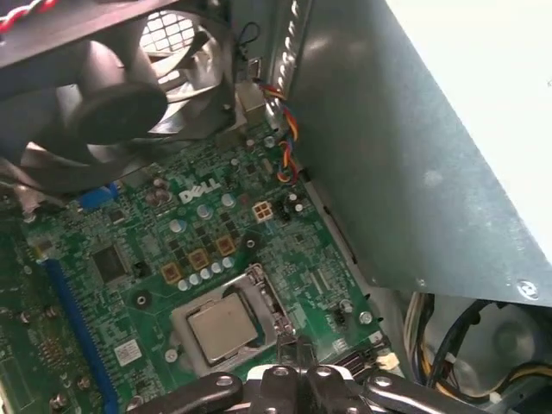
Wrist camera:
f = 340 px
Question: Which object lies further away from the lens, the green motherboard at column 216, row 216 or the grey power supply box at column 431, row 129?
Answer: The green motherboard

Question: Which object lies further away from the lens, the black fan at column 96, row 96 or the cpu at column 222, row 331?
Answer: The cpu

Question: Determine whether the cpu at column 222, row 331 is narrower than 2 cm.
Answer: No

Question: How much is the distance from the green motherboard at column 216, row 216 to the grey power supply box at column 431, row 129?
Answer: About 15.0 cm

